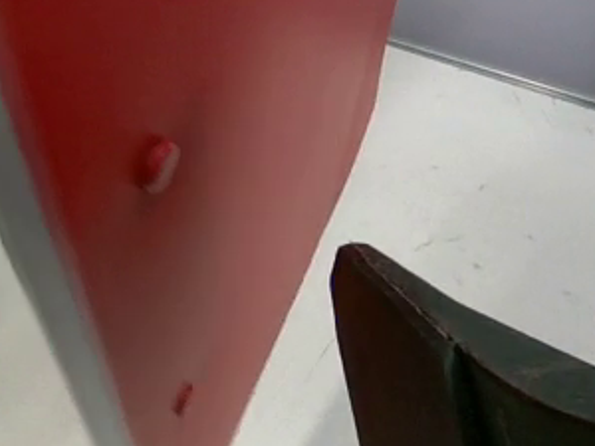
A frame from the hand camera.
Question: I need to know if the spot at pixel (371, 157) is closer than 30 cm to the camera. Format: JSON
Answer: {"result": false}

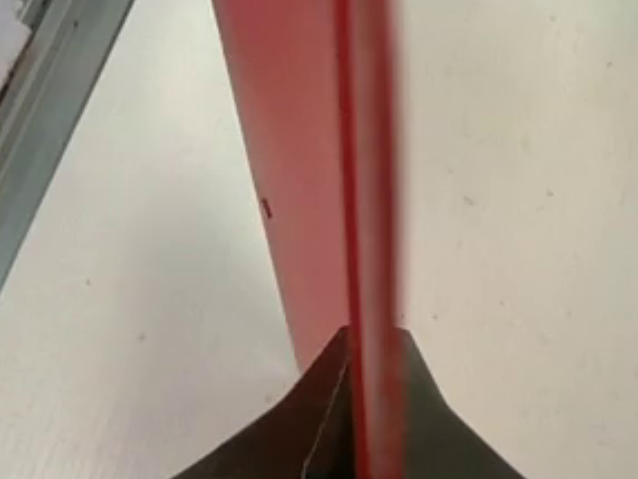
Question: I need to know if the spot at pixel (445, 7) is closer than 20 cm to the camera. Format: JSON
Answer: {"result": false}

